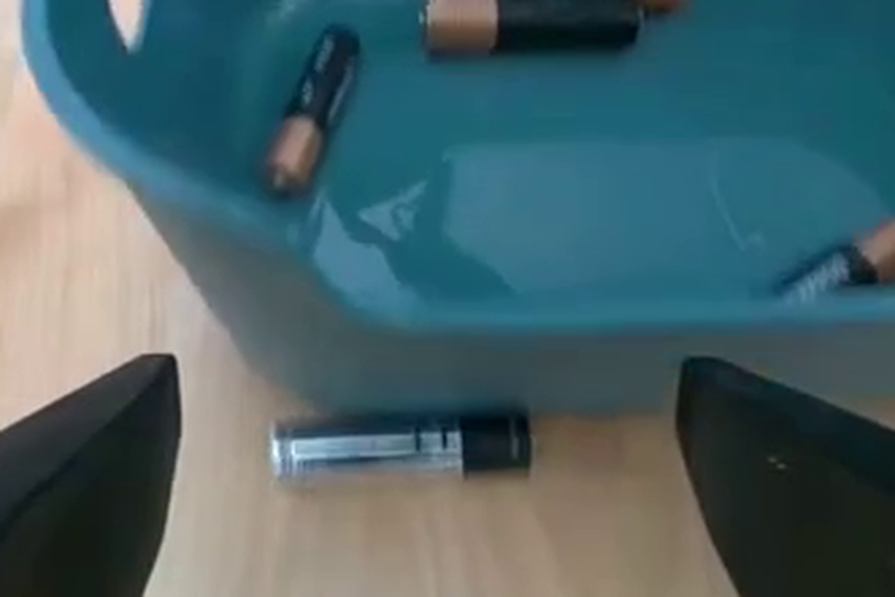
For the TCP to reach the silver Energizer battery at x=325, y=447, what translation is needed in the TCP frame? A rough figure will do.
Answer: 17 millimetres to the left, 22 millimetres down, 23 millimetres forward
